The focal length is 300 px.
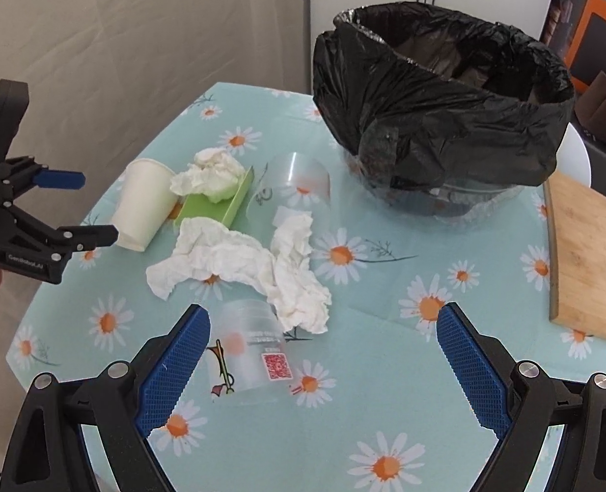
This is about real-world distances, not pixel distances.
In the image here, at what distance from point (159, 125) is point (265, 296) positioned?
59.8cm

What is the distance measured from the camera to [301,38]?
1122 millimetres

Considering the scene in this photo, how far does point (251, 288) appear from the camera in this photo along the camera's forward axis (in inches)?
11.29

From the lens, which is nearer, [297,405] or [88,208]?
[297,405]

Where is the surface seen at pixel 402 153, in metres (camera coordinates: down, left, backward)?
(-0.069, -0.074, -0.210)

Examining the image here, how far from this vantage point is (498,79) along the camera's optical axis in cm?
27.7

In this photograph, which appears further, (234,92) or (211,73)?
(211,73)

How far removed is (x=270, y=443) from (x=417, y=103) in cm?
28.3

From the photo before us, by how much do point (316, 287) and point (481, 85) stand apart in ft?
1.095

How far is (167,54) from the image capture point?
56.0 centimetres

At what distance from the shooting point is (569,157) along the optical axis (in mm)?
344

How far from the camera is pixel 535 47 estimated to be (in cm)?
20.0

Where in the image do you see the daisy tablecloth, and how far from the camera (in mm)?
[369,413], 222 mm

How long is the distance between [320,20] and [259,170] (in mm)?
1160

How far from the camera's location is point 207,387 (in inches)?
9.38

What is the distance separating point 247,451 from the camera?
0.209 meters

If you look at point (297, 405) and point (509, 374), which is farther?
point (297, 405)

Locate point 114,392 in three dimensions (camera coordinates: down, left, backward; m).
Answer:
(0.040, 0.051, -0.062)
